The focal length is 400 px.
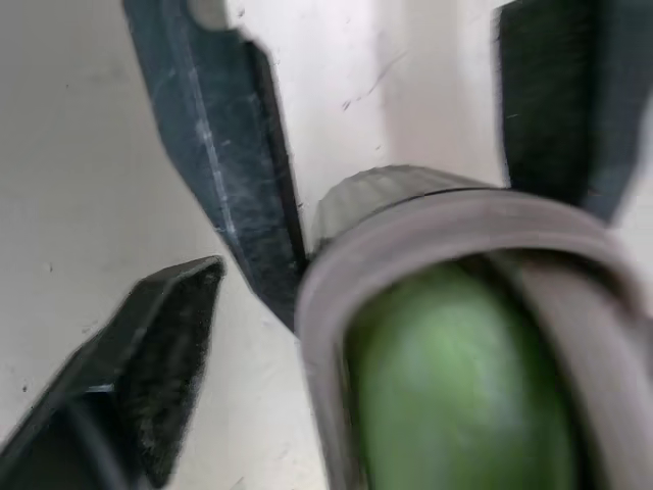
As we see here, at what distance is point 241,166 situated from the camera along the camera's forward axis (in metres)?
0.053

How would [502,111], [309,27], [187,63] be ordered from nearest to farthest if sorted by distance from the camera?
1. [187,63]
2. [502,111]
3. [309,27]

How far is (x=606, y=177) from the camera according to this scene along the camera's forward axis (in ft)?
0.192

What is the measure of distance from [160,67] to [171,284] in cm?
3.7

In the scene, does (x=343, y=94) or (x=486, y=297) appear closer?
(x=486, y=297)

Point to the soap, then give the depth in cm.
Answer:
(458, 409), 5.2 cm

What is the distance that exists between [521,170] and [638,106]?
0.062ft

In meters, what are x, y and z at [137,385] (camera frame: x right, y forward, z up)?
(-0.029, 0.059, -0.021)

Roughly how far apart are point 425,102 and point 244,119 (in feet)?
0.330

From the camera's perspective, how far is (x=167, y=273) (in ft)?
0.253

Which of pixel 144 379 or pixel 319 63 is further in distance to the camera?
pixel 319 63

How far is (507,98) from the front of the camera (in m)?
0.072

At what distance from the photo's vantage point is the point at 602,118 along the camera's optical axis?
0.180 ft

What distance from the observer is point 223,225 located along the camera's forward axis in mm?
57

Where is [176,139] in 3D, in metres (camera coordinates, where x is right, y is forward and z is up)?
(-0.022, 0.056, 0.015)

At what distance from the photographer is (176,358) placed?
0.226 feet

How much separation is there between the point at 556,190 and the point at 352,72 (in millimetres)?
89

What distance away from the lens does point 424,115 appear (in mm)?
136
